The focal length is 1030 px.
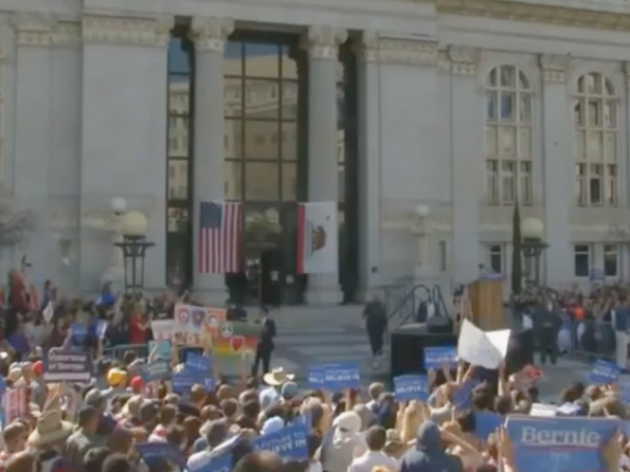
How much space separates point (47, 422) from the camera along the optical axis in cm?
805

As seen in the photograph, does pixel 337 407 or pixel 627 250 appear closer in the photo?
pixel 337 407

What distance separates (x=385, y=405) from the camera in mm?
11378

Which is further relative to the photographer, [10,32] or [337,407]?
[10,32]

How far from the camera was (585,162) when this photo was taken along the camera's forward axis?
41241 millimetres

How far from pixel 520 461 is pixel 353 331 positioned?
2602 centimetres

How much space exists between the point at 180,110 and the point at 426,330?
15801 millimetres

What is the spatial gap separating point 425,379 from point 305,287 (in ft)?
73.4

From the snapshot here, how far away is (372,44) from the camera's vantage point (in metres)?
35.6

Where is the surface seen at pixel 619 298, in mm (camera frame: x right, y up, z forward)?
(8561, -1769, 28912)

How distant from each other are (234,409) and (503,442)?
4.40 meters

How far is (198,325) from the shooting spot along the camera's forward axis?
678 inches

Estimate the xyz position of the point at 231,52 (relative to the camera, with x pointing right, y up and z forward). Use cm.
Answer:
(-289, 635, 3571)

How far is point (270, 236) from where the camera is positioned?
35.9 meters

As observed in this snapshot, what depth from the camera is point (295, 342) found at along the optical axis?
30.0m

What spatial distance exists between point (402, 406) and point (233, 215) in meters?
20.5

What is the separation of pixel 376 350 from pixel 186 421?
1788cm

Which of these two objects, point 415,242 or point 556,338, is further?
point 415,242

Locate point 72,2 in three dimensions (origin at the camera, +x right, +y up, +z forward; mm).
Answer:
(-7592, 7311, 32364)

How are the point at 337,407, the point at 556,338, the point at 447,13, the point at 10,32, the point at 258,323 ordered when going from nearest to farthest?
the point at 337,407, the point at 258,323, the point at 556,338, the point at 10,32, the point at 447,13

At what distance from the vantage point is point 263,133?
36.0 meters

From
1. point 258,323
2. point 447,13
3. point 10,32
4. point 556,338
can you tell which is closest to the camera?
point 258,323

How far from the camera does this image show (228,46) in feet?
117
